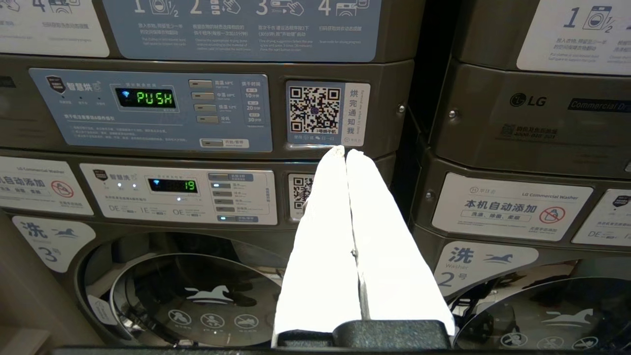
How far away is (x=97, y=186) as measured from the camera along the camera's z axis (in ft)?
1.577

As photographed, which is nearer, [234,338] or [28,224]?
[28,224]

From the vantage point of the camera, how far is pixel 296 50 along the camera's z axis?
35.2cm

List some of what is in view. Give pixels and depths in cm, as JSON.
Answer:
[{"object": "washer door", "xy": [187, 296], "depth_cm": 67.3}]

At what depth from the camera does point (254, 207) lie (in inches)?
19.25

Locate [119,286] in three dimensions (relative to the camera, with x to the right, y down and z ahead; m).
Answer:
(-0.406, 0.219, 0.663)

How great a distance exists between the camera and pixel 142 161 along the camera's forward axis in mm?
445

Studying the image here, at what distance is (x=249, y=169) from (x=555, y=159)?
1.307 ft

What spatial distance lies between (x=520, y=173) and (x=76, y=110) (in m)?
0.577

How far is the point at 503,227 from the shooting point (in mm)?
488

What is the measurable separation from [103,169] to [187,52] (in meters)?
0.230

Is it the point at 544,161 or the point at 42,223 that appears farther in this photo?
the point at 42,223

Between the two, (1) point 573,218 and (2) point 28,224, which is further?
(2) point 28,224

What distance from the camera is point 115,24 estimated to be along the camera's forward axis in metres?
0.339

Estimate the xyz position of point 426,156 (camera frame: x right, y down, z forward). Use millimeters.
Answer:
(159, -35, 470)

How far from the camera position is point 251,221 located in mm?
506

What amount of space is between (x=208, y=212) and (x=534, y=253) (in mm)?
515

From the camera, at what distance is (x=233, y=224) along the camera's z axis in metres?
0.511
